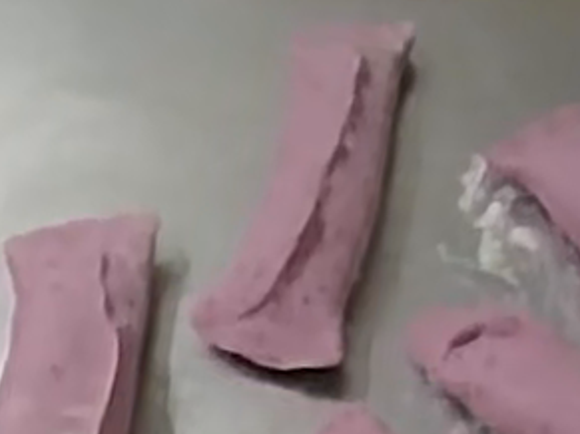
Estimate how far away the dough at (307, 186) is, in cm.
51.2
